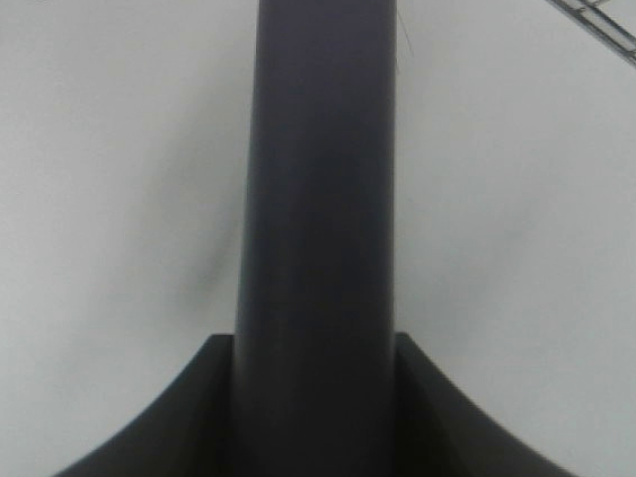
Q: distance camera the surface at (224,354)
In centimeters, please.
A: 10.5 centimeters
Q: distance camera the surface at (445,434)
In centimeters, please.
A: 8.0 centimeters
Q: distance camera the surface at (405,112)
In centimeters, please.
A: 24.0 centimeters
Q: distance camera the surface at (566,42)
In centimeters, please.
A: 26.1 centimeters
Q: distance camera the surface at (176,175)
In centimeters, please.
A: 21.4 centimeters
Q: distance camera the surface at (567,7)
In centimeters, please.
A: 26.0 centimeters
